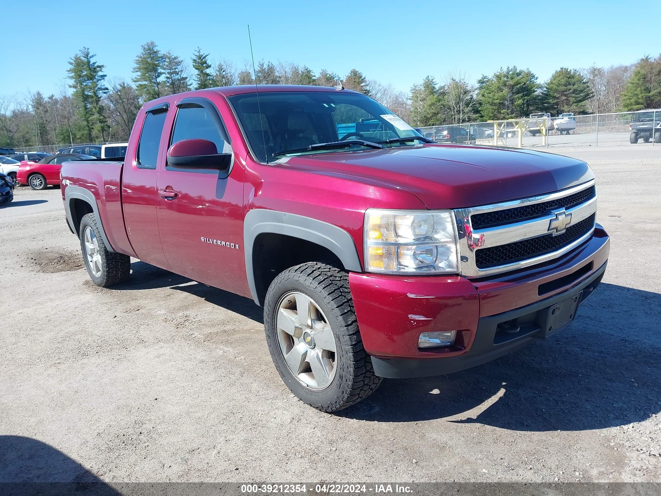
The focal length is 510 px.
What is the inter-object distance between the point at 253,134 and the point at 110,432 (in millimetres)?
2121

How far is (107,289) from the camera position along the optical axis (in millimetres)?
6086

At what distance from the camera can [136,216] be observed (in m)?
4.72

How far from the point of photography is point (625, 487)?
233 centimetres

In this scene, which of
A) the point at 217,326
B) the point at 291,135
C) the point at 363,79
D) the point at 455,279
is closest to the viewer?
the point at 455,279

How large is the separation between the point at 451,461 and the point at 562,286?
3.80 ft

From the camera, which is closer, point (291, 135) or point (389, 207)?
point (389, 207)

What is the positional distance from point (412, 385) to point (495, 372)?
0.59 metres

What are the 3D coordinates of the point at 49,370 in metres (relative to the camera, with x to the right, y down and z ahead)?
(-2.17, 0.94, 3.94)

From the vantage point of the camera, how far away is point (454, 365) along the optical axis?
2.62 m

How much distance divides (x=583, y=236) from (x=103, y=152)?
20753mm

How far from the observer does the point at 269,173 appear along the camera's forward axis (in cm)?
324

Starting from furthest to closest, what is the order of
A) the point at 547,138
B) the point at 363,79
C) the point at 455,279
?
the point at 363,79 > the point at 547,138 > the point at 455,279

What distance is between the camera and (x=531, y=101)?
62781mm

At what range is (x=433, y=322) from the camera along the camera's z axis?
8.12ft

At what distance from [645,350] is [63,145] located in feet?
225

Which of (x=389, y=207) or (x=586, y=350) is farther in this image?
(x=586, y=350)

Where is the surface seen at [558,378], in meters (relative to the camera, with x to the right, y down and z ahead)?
(1.50, 0.86, 3.36)

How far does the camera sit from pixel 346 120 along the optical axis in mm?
4078

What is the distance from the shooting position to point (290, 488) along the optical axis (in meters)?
2.48

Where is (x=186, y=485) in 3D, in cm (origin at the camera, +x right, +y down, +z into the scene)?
(-71, 118, 254)

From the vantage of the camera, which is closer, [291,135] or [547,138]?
[291,135]

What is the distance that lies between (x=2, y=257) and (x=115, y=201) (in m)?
4.55
